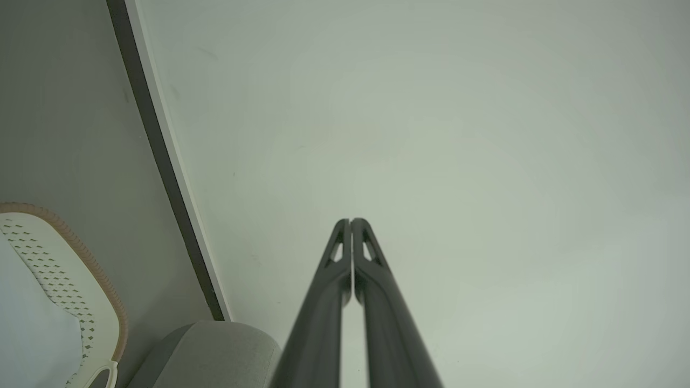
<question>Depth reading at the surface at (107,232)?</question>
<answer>It's roughly 534 mm from the lens.</answer>
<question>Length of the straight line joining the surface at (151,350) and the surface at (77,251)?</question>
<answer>468 mm</answer>
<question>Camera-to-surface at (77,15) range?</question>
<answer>441 mm.</answer>
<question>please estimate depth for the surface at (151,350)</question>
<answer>It's 652 mm away.</answer>
